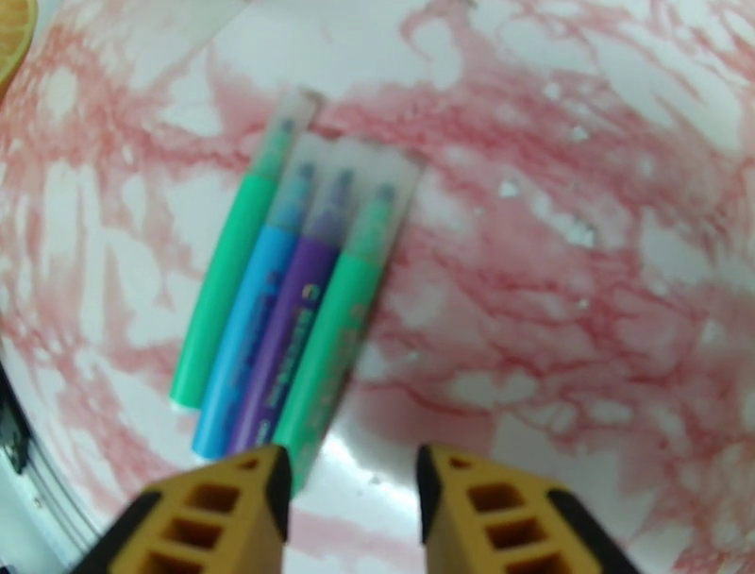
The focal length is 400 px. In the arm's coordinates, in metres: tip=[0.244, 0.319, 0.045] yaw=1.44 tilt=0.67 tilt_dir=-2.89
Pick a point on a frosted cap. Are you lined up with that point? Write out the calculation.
Frosted cap: at (340, 185)
Going straight down, the gripper lands at: (395, 430)
Error right in the picture ≈ -0.015 m
Error up in the picture ≈ 0.083 m
Picture right, in the arm's axes = (cos(yaw), sin(yaw)) = (cos(1.44), sin(1.44)) = (0.130, 0.991)
Picture up, in the arm's axes = (-sin(yaw), cos(yaw)) = (-0.991, 0.130)
Move = error right × picture right + error up × picture up = -0.015 × (0.130, 0.991) + 0.083 × (-0.991, 0.130) = (-0.084, -0.004) m
Target = tip + move = (0.244, 0.319) + (-0.084, -0.004) = (0.160, 0.315) m
Length of the move = √((-0.084)² + (-0.004)²) = 0.084 m
Lined up (within 0.02 m)? 0.084 ≥ 0.02, so no
